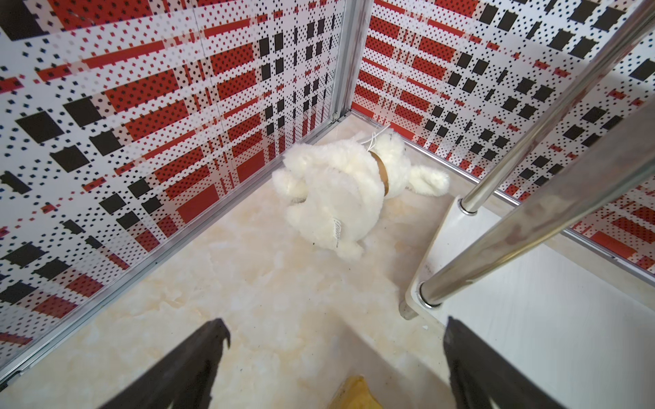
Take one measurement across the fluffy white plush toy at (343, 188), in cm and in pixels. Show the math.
True span ≈ 21.2 cm
Opposite edges: (293, 226), (404, 143)
Span in the image = √((404 − 293)² + (226 − 143)²) = 139 px
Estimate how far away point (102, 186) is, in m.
0.255
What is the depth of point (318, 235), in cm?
30.1
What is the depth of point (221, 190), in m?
0.417
